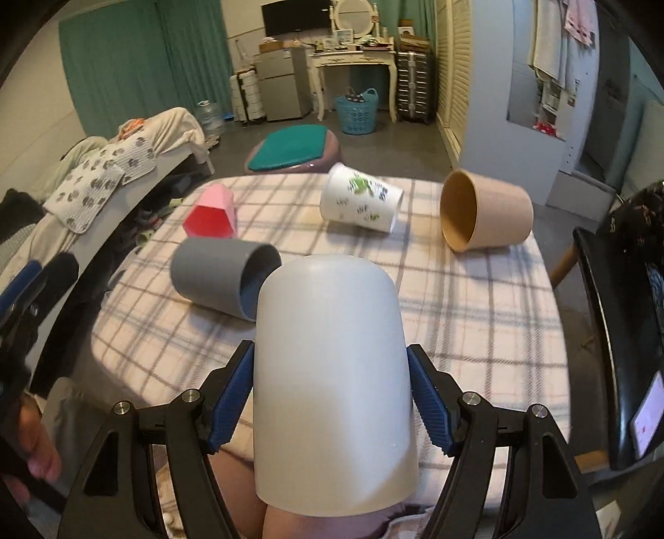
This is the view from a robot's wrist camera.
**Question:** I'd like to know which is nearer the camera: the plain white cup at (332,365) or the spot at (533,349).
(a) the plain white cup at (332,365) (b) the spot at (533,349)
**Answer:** a

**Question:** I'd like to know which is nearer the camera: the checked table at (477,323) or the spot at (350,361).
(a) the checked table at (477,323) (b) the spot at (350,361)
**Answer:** b

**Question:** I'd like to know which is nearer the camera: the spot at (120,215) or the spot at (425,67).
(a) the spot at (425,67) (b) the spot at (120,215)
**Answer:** b

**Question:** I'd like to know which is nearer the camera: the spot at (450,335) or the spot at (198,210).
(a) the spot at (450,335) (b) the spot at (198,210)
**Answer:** a

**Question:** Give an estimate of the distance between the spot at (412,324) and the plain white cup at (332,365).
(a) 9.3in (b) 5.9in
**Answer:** b

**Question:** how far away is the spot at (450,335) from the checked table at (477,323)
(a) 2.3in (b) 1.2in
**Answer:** b

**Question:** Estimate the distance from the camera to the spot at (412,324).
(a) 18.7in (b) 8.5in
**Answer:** b

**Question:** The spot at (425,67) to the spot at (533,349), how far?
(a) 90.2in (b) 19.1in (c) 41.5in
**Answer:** a

